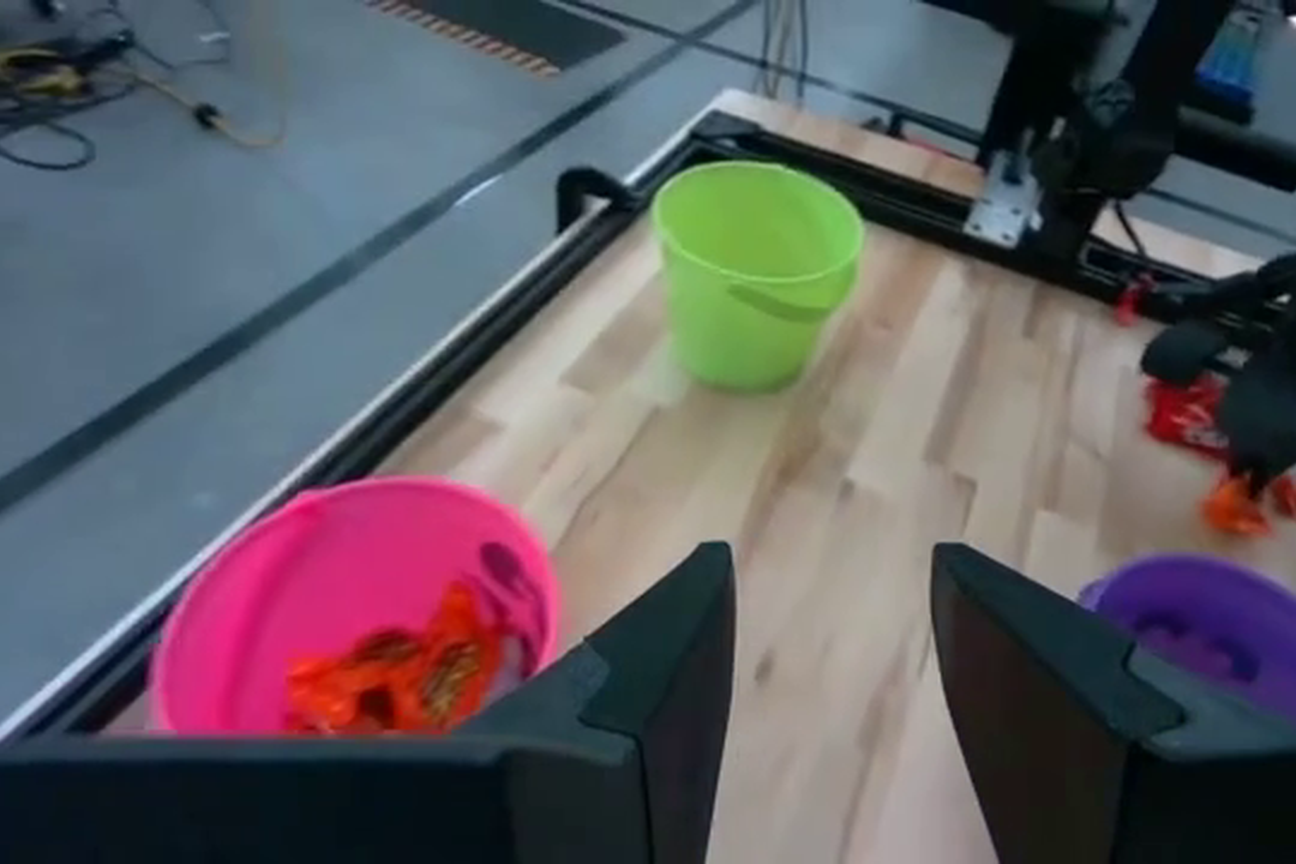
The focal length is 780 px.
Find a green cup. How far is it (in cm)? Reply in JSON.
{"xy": [762, 229], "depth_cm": 60.8}
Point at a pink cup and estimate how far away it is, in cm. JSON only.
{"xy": [339, 567], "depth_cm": 36.2}
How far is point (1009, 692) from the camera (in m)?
0.080
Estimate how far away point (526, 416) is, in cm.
53.8
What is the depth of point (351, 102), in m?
2.414
